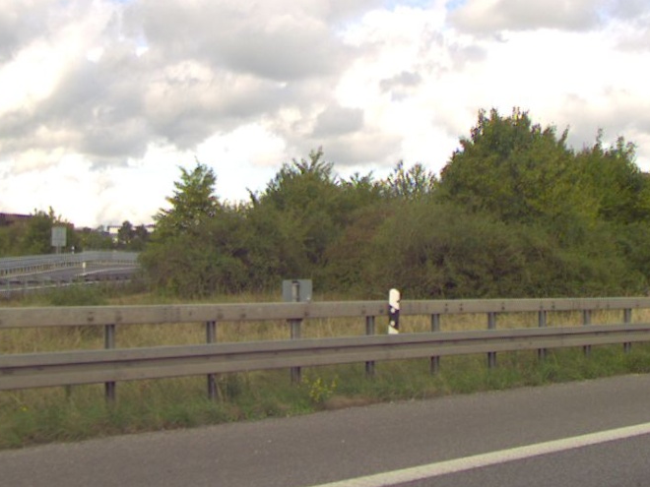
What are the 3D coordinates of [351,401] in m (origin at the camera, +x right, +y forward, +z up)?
(0.28, 11.28, -1.76)

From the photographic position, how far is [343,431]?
9272 millimetres

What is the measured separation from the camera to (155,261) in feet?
121

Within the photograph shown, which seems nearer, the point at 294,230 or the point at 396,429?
the point at 396,429

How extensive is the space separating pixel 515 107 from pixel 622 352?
2047cm

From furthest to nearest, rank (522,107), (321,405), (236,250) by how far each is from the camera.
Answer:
1. (236,250)
2. (522,107)
3. (321,405)

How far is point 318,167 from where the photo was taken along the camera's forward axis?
176 ft

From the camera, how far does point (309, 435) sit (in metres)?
8.99

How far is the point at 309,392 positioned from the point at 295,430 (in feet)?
6.05

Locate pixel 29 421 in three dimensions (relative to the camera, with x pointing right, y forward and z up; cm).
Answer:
(-263, 841, -152)

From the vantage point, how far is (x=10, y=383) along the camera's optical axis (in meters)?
8.49

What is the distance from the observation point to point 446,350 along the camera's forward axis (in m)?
13.0

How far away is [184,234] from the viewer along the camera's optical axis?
37.1 meters

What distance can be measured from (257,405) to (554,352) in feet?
23.4

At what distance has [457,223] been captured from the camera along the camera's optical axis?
30108mm

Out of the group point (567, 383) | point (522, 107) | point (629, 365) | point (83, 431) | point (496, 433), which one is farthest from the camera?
point (522, 107)

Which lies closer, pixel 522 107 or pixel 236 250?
pixel 522 107

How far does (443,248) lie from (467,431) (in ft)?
70.4

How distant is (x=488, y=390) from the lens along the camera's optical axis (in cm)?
1278

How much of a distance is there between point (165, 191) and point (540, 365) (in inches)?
1062

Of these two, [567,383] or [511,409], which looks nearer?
[511,409]

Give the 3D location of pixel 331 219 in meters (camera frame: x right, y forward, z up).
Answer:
(0.23, 47.44, 1.10)

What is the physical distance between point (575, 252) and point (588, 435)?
72.6ft
